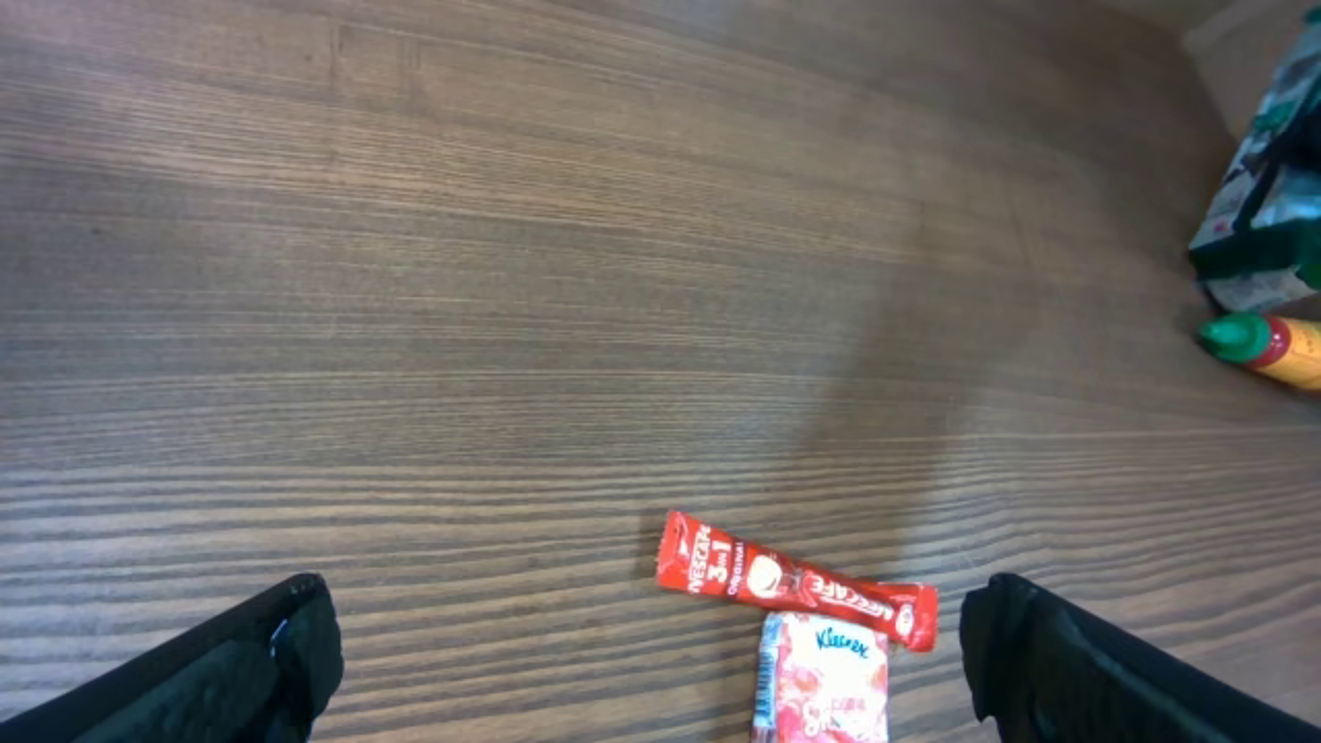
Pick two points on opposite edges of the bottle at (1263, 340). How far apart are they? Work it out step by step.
Real size: about 4.7 cm
Opposite edges: (1258, 372), (1268, 315)
Apparent size = sqrt((1268 - 1258)^2 + (372 - 315)^2) = 58 px
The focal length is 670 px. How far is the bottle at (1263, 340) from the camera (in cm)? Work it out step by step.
Distance from the camera = focal length * real size / apparent size = 670 * 4.7 / 58 = 54.3 cm
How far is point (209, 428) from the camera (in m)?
0.242
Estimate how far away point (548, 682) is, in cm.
25.8
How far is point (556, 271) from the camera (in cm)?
32.7
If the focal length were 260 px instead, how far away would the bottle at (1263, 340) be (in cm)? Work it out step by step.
Distance from the camera = focal length * real size / apparent size = 260 * 4.7 / 58 = 21.1 cm
